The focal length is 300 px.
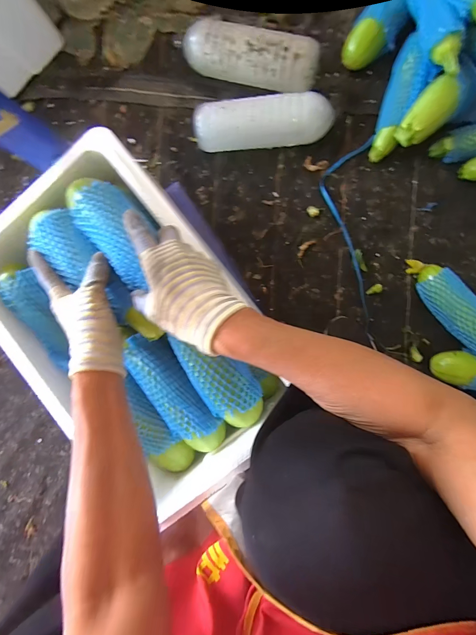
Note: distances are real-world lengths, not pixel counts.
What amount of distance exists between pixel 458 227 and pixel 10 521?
1201mm

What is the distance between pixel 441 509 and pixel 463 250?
54.3 cm

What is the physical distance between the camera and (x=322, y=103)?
56.4 cm

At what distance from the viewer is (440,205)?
598mm

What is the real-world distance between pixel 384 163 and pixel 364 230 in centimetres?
13.9

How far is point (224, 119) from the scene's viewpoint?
578 mm

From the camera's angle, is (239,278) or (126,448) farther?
(239,278)

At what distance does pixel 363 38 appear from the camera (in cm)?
55.8

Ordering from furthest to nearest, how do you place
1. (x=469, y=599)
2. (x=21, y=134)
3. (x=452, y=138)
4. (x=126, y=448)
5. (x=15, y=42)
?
1. (x=15, y=42)
2. (x=452, y=138)
3. (x=21, y=134)
4. (x=126, y=448)
5. (x=469, y=599)

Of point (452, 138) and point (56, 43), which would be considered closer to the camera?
point (452, 138)

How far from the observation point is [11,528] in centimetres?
74.3

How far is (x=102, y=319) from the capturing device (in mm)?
333

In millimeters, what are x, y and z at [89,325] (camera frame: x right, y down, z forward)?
(-159, 8, 325)

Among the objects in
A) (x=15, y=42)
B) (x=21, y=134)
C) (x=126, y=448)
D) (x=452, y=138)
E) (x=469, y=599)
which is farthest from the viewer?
(x=15, y=42)

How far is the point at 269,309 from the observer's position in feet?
2.13

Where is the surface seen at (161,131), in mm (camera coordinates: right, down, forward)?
(-169, -410, 669)

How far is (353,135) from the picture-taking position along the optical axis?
2.026 ft

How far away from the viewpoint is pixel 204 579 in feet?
1.22

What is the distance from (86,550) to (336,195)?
0.67 meters

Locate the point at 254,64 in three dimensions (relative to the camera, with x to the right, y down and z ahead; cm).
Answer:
(3.1, -47.4, 57.0)

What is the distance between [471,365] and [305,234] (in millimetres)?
391

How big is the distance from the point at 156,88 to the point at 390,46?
0.47 metres

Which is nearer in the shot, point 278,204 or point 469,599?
point 469,599
